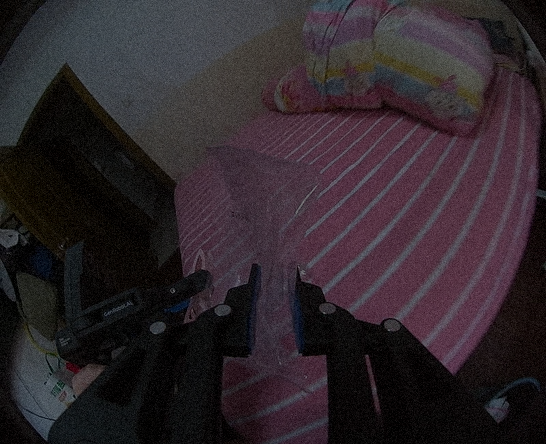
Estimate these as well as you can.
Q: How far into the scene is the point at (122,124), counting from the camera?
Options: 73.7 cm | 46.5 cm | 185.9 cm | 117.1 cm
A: 117.1 cm
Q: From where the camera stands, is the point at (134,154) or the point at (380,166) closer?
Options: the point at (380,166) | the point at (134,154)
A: the point at (380,166)
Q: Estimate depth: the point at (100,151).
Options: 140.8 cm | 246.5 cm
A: 246.5 cm
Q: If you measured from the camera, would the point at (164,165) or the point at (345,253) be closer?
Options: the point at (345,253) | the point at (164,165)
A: the point at (345,253)
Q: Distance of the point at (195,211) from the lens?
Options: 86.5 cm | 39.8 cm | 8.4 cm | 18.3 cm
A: 86.5 cm
